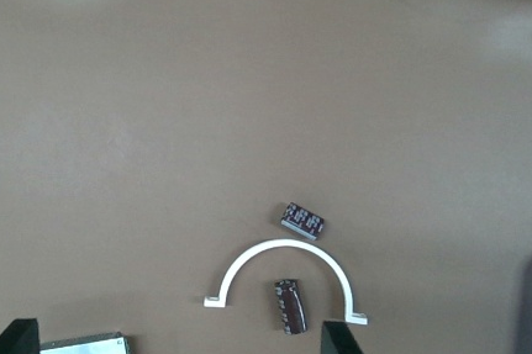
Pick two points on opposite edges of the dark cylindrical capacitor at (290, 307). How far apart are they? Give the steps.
Physical size ≈ 6.6 cm
Edges: (284, 279), (297, 333)
Apparent size = √((297 - 284)² + (333 - 279)²) = 56 px
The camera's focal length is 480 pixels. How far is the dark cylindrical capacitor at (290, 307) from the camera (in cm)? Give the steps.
Distance = focal length · physical size / apparent size = 480 · 6.6 / 56 = 56.6 cm
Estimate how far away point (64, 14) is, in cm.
64.4
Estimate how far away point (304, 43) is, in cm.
62.5
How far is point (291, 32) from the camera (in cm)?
62.7
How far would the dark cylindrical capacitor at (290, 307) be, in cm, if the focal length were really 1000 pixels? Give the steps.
Distance = focal length · physical size / apparent size = 1000 · 6.6 / 56 = 117.9 cm
